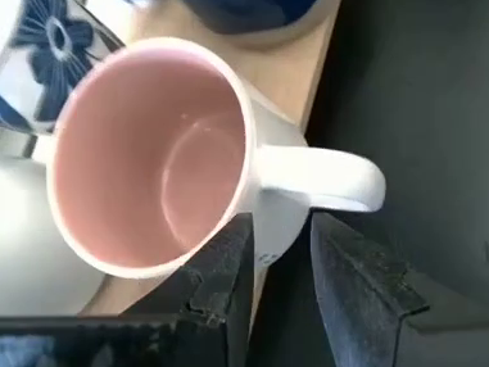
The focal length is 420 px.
Prompt: If detections are sorted by top-left-origin y in ascending order, which comes first, the patterned mug at pixel <5, 42> or the pink-inside mug at pixel <182, 154>?
Response: the patterned mug

Prompt: To narrow the gap between the pink-inside mug at pixel <182, 154> and the patterned mug at pixel <5, 42> by nudging only the patterned mug at pixel <5, 42>, which side of the patterned mug at pixel <5, 42> do you touch, right or left, in the camera's view?
Response: left

Prompt: If I exchange the positions of the patterned mug at pixel <5, 42> and the pink-inside mug at pixel <182, 154>, which way does the pink-inside mug at pixel <182, 154> travel in this photo, right or left?
Response: left

Prompt: Suppose the image is mirrored top-to-bottom; is the pink-inside mug at pixel <182, 154> then positioned lower in it than the patterned mug at pixel <5, 42>?
Response: no

